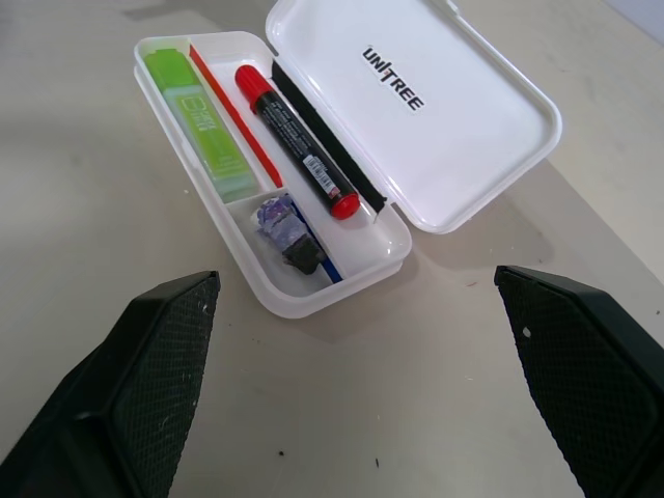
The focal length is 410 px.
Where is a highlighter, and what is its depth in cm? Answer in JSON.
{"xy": [199, 109], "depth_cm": 22.2}
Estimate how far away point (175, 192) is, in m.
0.219
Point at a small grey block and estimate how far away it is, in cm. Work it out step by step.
Location: (287, 229)
Opposite edges: (267, 201), (310, 273)
Size in pixels = sqrt((310 - 267)^2 + (273 - 201)^2) = 84 px
True size: about 4.2 cm
Depth = focal length * true size / size in pixels = 410 * 4.2 / 84 = 20.5 cm
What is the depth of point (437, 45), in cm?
21.8
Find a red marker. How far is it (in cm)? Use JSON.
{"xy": [299, 141], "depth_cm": 23.7}
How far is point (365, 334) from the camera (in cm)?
20.8
